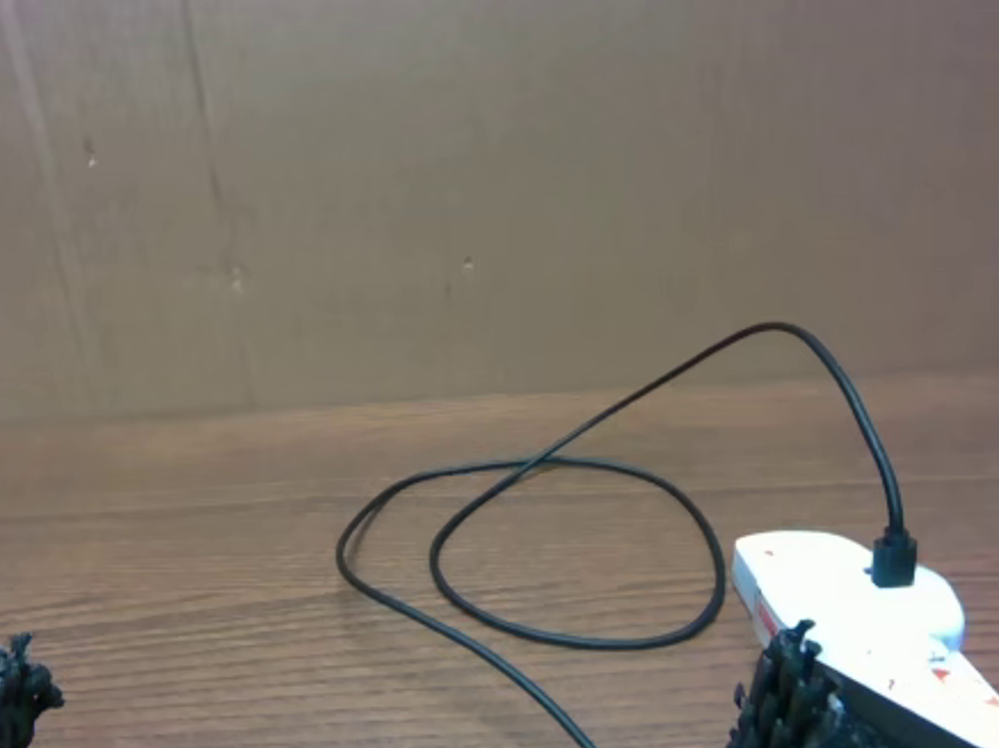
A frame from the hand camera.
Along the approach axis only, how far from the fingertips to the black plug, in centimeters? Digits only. 16.2
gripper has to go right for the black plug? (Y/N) Y
